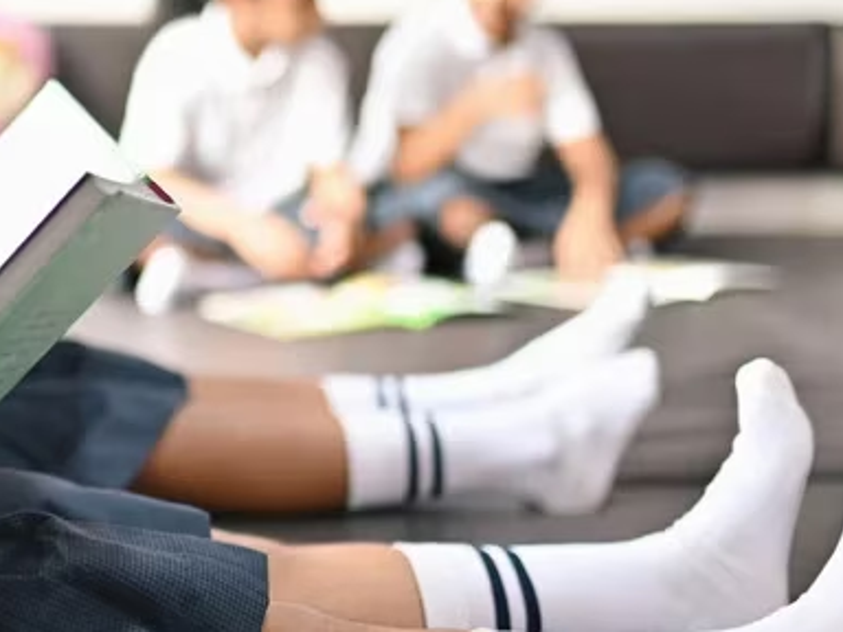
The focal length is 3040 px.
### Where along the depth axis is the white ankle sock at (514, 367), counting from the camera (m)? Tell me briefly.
Roughly 2.13 meters.

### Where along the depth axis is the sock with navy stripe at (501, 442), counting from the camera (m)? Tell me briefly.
Roughly 1.97 meters.

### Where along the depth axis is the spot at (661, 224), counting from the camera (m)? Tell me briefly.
Roughly 3.05 meters.

